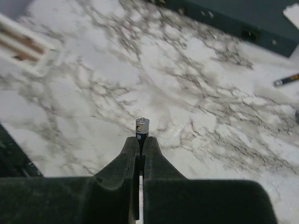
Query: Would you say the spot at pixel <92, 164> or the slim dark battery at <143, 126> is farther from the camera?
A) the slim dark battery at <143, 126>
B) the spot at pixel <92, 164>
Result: B
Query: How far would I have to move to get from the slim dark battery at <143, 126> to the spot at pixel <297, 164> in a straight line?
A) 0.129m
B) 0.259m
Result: B
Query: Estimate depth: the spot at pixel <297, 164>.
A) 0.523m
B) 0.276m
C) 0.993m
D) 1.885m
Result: B
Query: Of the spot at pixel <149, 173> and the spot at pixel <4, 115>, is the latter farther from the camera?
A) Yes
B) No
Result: A
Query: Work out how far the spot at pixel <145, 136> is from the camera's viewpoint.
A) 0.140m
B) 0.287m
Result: A
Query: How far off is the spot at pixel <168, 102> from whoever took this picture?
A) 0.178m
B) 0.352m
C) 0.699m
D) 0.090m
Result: B
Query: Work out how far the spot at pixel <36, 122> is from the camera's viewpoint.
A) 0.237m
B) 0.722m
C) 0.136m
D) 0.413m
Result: D
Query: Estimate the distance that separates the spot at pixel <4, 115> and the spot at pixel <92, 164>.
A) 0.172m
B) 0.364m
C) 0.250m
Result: C
